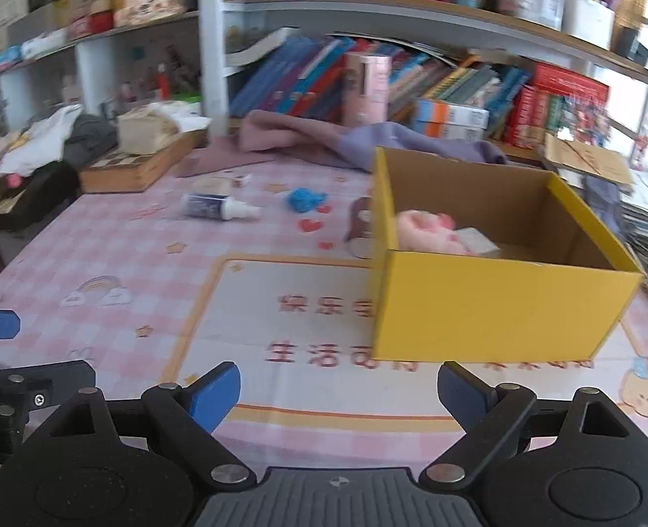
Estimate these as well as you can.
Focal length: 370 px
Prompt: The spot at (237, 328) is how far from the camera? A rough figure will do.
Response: 34 cm

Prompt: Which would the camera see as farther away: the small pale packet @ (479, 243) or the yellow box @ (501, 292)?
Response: the small pale packet

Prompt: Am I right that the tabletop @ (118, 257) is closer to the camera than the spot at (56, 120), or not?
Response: yes

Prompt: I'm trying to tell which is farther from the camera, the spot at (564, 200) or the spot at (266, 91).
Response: the spot at (266, 91)

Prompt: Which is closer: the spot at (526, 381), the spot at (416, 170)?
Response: the spot at (526, 381)

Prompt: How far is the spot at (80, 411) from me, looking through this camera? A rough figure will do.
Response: 7 cm

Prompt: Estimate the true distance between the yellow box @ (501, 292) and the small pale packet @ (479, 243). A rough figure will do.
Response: 18 cm

